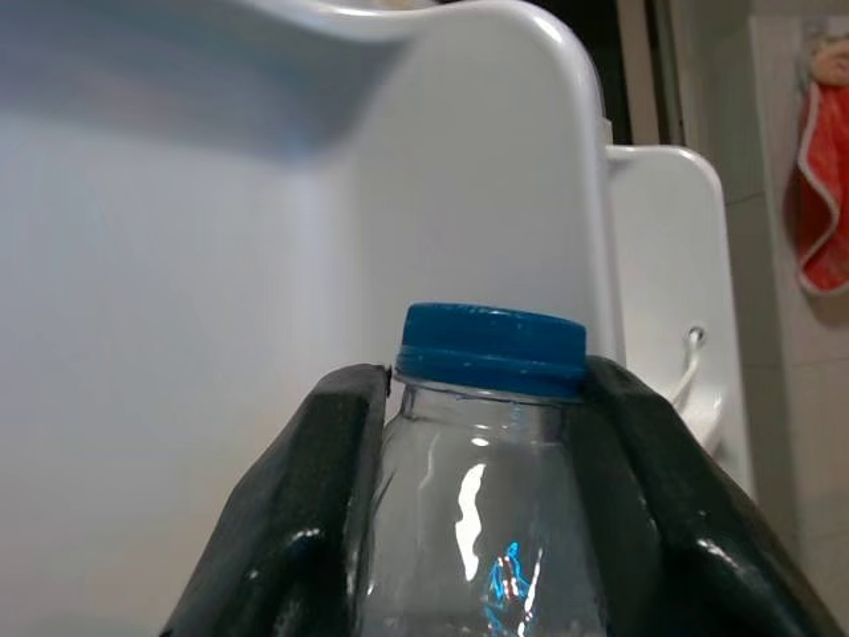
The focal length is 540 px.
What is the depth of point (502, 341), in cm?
8.1
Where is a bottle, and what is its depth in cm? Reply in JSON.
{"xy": [479, 551], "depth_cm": 7.8}
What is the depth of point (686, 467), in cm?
6.6
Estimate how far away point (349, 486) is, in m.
0.07
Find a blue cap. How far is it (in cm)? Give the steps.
Pixel: (472, 345)
Edges: (404, 335), (585, 361)
Apparent size = √((585 - 404)² + (361 - 335)²) = 183 px
Actual size ≈ 2.9 cm
Distance from the camera = focal length · actual size / apparent size = 540 · 2.9 / 183 = 8.6 cm
